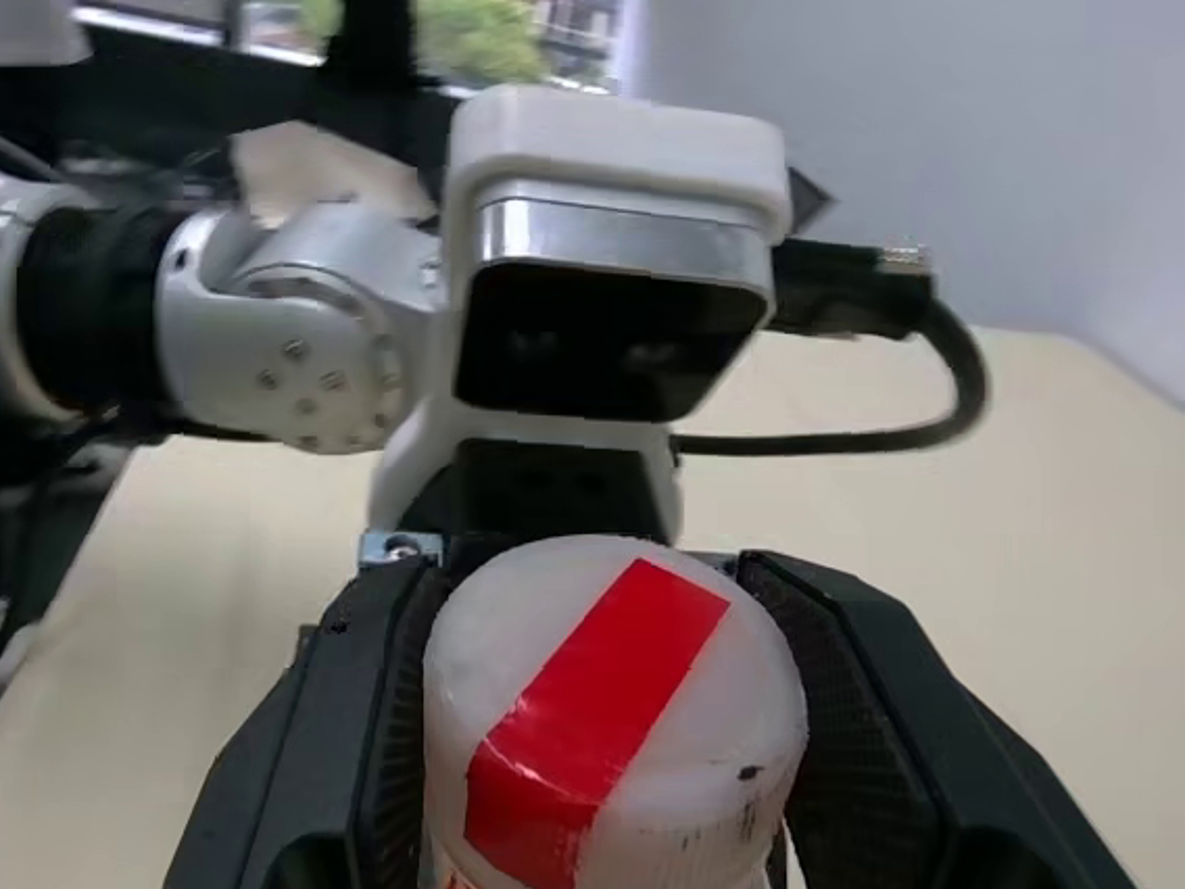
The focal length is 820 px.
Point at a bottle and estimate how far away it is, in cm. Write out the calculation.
Location: (616, 731)
Endpoints: (427, 766), (794, 777)
Apparent span = √((794 - 427)² + (777 - 766)²) = 367 px
Actual span ≈ 3.4 cm
Depth = focal length × actual span / apparent span = 820 × 3.4 / 367 = 7.6 cm
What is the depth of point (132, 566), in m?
0.310
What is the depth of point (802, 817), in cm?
8.0
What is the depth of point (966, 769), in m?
0.063
